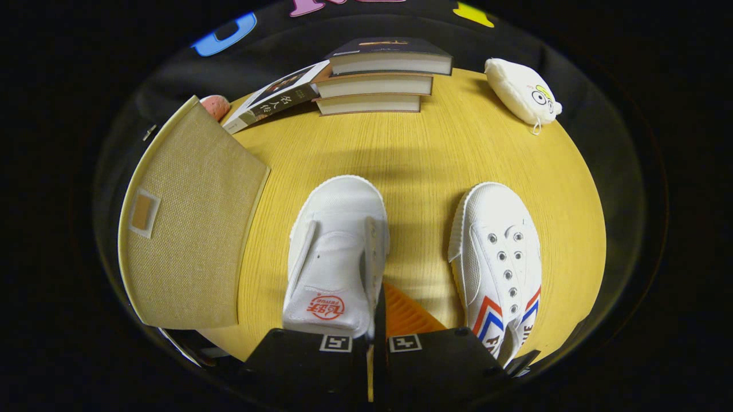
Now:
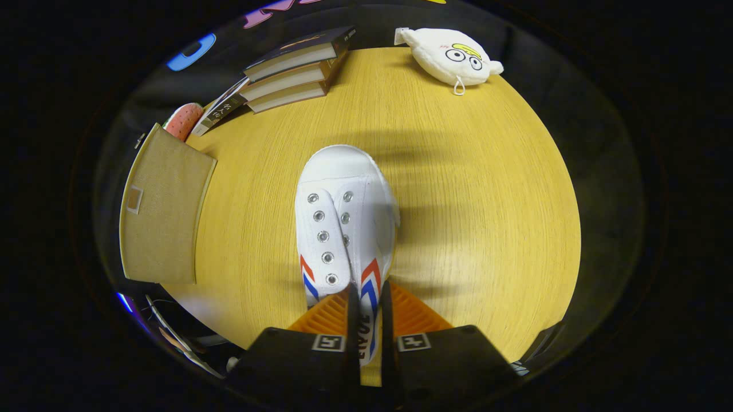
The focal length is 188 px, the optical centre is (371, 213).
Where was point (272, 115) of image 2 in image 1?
[352, 122]
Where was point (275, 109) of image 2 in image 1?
[354, 115]
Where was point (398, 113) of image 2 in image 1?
[502, 148]
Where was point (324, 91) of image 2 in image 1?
[418, 107]
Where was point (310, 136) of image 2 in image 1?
[424, 157]
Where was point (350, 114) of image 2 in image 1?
[459, 141]
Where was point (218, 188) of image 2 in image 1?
[279, 204]
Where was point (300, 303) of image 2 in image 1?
hidden
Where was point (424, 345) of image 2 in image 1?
on the gripper
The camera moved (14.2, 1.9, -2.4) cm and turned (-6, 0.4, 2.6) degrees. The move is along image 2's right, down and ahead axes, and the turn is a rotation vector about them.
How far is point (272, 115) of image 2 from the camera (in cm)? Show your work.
Same point in image 1: (352, 122)
Lens distortion: too large to triangulate
Depth by eye ~ 26.2 cm
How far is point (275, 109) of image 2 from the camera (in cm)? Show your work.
Same point in image 1: (354, 115)
Lens distortion: too large to triangulate
Depth by eye ~ 26.6 cm
